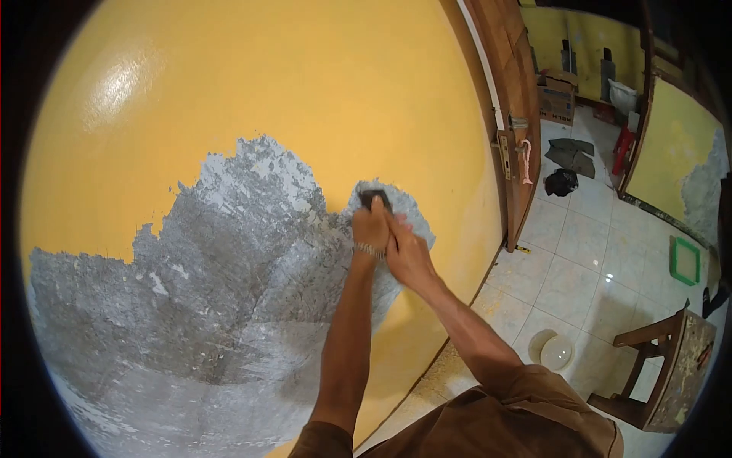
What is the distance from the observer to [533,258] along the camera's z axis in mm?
1426

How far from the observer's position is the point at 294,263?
1.323ft

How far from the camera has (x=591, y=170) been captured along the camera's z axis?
1494 millimetres

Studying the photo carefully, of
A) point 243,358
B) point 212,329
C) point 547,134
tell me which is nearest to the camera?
point 212,329

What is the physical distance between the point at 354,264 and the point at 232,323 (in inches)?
10.01

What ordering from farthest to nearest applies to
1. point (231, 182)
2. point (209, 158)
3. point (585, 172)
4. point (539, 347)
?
point (585, 172) → point (539, 347) → point (231, 182) → point (209, 158)

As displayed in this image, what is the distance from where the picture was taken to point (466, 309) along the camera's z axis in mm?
345

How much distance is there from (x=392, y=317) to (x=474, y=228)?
0.55 metres

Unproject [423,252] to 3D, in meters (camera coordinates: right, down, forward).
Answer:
(0.074, 0.036, 0.387)

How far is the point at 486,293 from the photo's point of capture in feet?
4.90

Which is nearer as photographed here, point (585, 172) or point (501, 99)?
point (501, 99)

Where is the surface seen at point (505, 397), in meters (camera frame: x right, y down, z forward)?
(0.186, 0.246, 0.242)

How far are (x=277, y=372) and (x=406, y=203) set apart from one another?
1.716 ft

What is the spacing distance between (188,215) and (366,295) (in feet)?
1.00

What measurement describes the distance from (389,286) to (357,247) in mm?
292

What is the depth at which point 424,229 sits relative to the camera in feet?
2.16

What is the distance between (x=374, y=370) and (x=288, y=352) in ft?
1.53

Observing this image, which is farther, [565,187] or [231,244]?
[565,187]

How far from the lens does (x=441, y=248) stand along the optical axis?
857mm

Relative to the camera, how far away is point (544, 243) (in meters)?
1.44

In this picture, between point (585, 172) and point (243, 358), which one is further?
point (585, 172)

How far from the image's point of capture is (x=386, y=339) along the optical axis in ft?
2.54

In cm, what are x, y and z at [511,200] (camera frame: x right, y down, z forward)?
(65.6, -14.9, 102.7)
